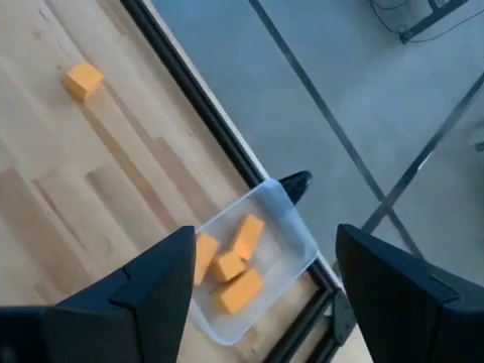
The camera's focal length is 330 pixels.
Sliding the orange cube located at (84, 79) over to the orange block located at (251, 226) would move it in the image in this vertical direction: down.
Moving the orange cube located at (84, 79) over to the orange block located at (251, 226) requires a horizontal shift in the frame to the right.
